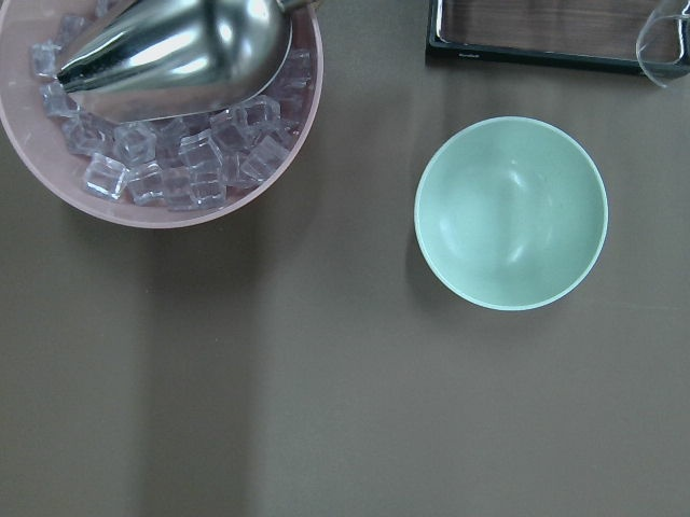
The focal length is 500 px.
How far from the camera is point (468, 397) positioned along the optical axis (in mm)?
402

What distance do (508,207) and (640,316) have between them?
0.469 ft

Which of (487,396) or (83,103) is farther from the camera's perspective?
(487,396)

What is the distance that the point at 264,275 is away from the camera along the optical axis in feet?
1.306

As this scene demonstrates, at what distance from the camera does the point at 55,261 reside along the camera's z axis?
0.393 meters

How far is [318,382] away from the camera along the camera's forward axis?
39.9 centimetres

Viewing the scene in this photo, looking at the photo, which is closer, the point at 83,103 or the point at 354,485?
the point at 83,103

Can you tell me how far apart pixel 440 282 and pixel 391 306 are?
4.4cm

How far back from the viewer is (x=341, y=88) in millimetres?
401

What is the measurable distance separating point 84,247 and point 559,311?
383mm

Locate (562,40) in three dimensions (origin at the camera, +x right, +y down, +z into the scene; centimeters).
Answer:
(17.4, -17.5, 40.1)

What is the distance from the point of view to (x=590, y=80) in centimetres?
40.7

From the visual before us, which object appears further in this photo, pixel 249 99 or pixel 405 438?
pixel 405 438

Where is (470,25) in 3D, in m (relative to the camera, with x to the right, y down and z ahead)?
(0.099, -0.186, 0.399)

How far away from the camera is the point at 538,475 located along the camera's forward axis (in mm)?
403

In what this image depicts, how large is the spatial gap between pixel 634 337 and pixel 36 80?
48.1cm

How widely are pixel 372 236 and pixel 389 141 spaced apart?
3.06 inches

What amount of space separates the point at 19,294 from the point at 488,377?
14.90 inches

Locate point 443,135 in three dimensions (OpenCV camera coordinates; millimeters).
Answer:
(79, -99, 403)

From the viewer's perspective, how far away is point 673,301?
0.407 m

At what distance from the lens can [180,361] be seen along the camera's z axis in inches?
15.57
